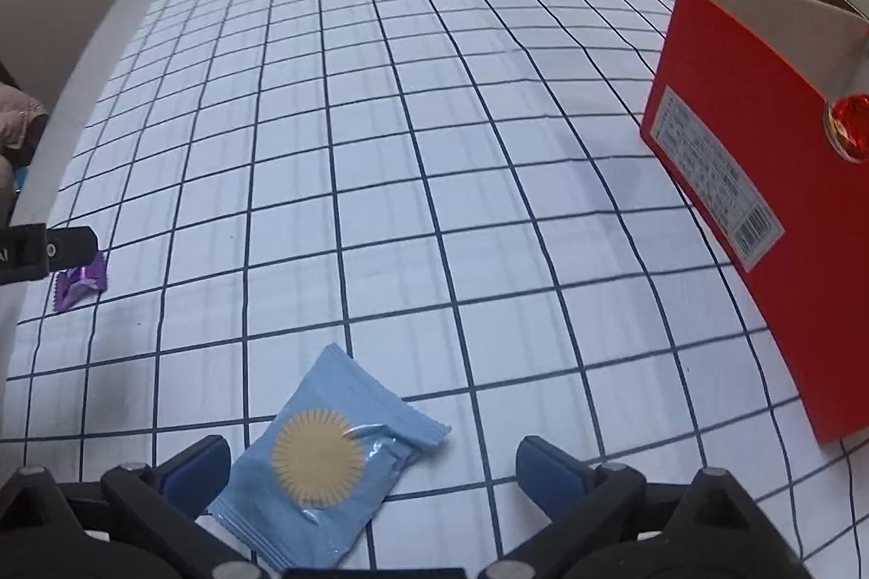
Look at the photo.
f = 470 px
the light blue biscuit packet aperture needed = 52 mm.
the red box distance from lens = 145 mm.
